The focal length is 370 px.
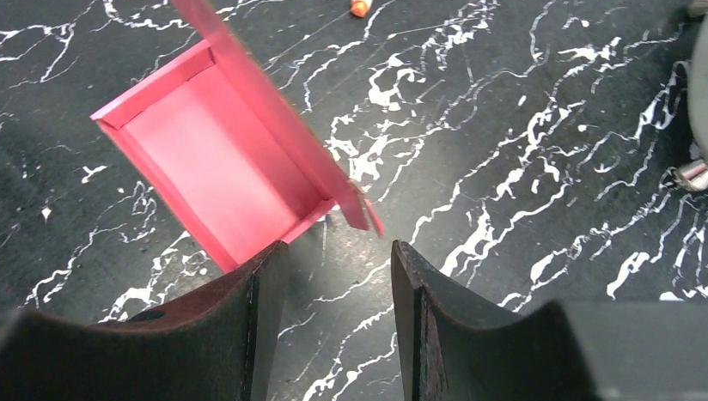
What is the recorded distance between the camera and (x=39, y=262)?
0.729ft

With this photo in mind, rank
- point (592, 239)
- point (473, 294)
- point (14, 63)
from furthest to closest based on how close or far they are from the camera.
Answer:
point (592, 239) > point (14, 63) > point (473, 294)

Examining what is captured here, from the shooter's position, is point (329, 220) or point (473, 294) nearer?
point (473, 294)

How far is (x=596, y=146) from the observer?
30.7 centimetres

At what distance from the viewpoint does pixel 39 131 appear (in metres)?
0.227

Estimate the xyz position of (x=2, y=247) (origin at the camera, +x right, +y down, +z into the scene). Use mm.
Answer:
(-207, 28, 219)

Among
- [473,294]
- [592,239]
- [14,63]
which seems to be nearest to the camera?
[473,294]

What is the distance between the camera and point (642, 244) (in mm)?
311

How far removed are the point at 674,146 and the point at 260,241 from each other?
0.362 metres

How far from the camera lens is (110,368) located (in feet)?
0.148

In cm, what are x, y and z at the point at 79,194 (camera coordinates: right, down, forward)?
(-16.9, -0.4, 22.9)

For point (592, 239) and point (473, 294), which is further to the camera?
point (592, 239)

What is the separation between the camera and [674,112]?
0.326 meters

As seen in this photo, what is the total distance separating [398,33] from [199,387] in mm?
272

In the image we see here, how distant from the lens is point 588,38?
312mm

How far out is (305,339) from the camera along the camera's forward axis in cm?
25.1

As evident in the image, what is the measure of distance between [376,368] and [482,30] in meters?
0.268

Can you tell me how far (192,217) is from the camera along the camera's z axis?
237 millimetres

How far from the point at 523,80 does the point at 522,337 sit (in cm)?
30.3

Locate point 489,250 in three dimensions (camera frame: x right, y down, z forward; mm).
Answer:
(103, 38, 282)

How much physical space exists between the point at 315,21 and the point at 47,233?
8.67 inches

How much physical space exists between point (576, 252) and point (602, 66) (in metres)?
0.160

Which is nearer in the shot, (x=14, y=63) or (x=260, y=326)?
(x=260, y=326)
